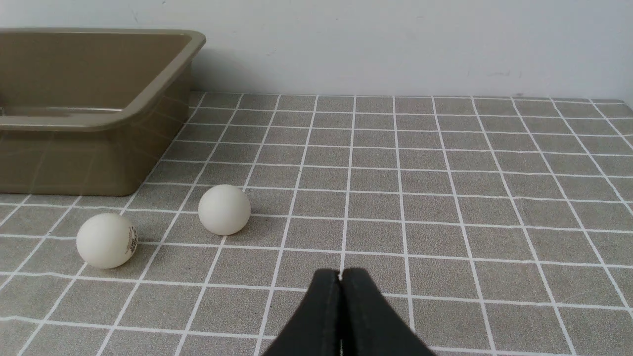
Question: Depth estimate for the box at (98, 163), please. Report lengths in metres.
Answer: ~0.385 m

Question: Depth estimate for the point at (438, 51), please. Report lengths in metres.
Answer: ~0.563 m

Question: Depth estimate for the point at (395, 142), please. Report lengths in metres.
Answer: ~0.502 m

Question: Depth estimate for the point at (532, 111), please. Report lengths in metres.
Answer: ~0.557 m

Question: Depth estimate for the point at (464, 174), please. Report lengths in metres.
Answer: ~0.448 m

